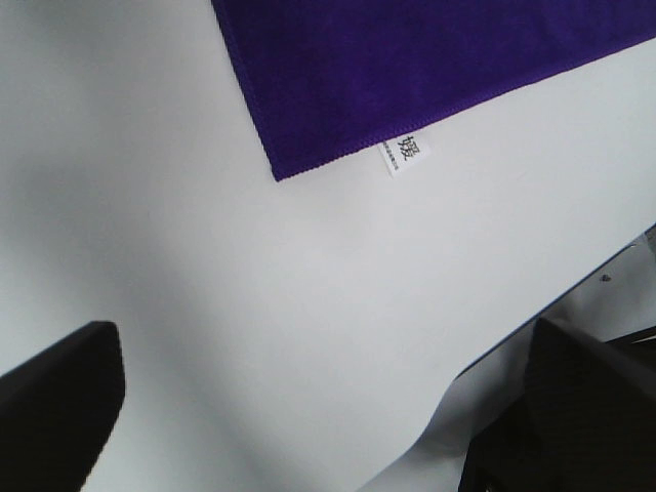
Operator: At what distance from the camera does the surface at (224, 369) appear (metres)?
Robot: About 0.254 m
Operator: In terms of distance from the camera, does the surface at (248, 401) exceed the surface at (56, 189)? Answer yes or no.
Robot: Yes
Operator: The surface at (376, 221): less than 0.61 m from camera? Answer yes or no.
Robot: Yes
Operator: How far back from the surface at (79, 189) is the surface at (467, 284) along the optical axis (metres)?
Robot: About 0.086 m
